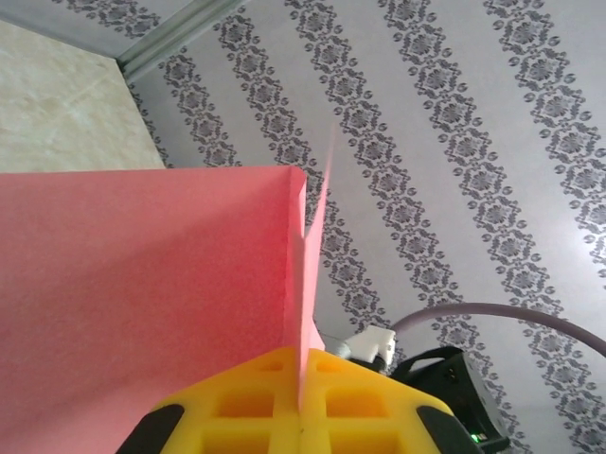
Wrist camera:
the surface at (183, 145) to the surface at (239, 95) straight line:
14.5 cm
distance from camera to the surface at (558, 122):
54.9 cm
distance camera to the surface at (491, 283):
61.3 cm
